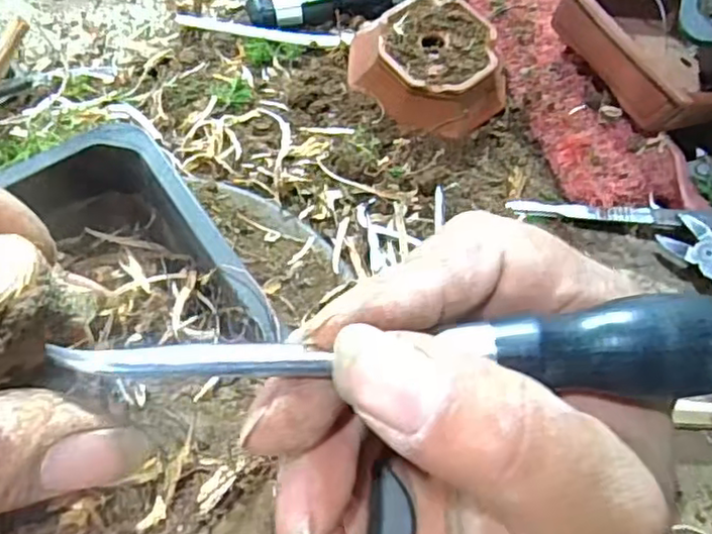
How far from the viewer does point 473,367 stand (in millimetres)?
136

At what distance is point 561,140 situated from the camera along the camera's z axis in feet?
1.325

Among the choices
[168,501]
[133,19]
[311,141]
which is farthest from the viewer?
[133,19]

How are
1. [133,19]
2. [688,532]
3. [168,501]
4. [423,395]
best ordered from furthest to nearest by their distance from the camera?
[133,19]
[688,532]
[168,501]
[423,395]

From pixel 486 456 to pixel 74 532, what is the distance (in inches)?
3.74

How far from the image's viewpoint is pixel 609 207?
388mm

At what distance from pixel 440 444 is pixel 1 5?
0.478 metres

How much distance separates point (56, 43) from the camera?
17.30 inches

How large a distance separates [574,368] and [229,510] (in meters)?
0.089

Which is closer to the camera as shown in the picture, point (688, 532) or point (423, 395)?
point (423, 395)

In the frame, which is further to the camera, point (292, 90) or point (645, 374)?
point (292, 90)

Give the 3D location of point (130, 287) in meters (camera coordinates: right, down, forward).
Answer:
(-0.079, 0.006, 0.232)

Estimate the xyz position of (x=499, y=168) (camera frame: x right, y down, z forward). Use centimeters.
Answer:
(9.0, -6.3, 41.4)

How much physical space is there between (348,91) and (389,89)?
30 mm

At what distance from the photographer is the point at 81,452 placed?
0.478 feet

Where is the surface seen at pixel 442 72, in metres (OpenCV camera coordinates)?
(0.054, -0.123, 0.403)

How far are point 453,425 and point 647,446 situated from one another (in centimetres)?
5.3

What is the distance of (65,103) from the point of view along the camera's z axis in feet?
1.315

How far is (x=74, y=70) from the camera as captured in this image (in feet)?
1.363

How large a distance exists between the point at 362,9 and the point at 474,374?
39.1 centimetres

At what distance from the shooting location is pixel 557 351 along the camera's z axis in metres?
0.144

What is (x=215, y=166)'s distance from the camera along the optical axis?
1.280ft

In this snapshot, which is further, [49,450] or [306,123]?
[306,123]
